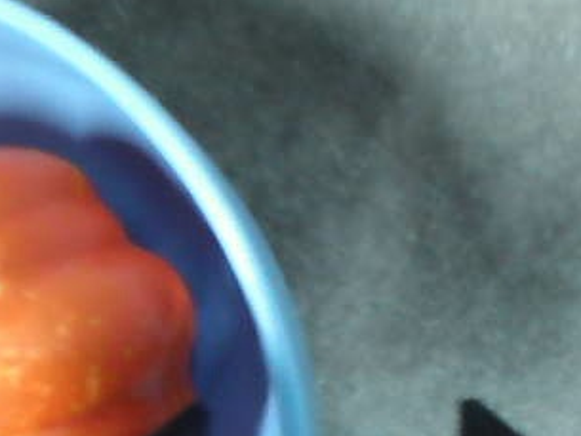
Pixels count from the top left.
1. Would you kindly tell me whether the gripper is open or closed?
It appears open.
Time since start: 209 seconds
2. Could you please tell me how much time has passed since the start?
209 seconds have passed since the start.
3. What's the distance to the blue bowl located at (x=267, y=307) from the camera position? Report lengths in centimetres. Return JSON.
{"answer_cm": 9.8}
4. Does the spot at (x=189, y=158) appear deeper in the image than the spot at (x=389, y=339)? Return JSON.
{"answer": false}
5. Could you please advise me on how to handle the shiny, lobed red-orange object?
Please grasp it gently around its sides, using only light pressure so that it isn't squashed or scratched.
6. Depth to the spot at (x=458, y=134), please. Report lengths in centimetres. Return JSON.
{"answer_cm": 14.6}
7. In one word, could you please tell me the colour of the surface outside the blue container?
Grey
